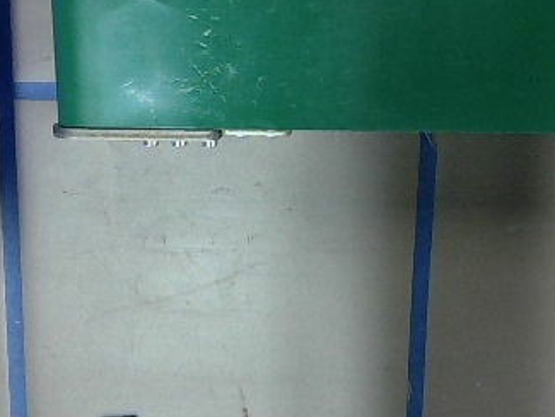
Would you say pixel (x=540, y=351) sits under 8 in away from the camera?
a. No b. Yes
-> a
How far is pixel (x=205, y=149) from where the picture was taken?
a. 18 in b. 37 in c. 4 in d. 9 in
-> a
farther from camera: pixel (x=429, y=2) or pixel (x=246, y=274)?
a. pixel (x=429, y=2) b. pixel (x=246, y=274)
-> b
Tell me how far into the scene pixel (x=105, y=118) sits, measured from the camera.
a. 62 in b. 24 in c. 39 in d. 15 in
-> d
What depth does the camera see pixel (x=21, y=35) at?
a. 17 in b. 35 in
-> a
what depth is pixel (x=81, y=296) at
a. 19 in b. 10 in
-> a
